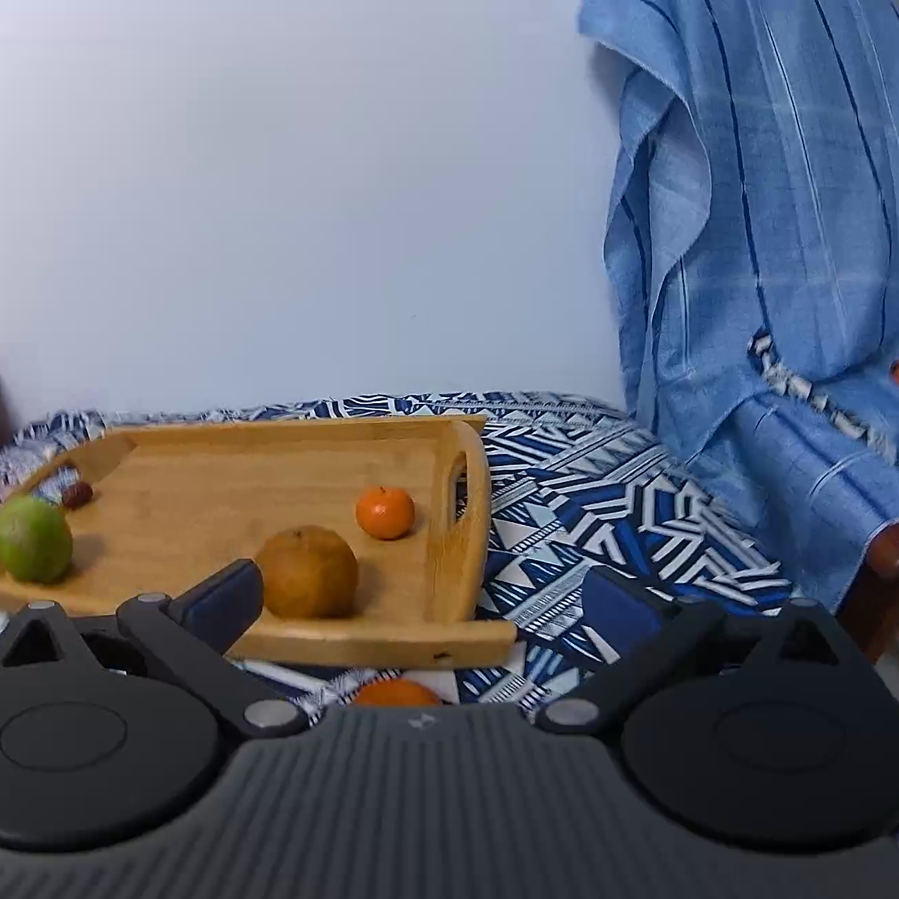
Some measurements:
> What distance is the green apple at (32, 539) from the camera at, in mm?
241 millimeters
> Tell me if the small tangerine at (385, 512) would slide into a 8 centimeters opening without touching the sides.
Yep
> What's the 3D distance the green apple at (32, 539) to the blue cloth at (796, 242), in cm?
75.5 centimeters
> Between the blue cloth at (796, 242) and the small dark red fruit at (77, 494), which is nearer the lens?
The small dark red fruit
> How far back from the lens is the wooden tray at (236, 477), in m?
0.388 meters
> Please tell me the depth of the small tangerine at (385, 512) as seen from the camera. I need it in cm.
29.9 centimeters
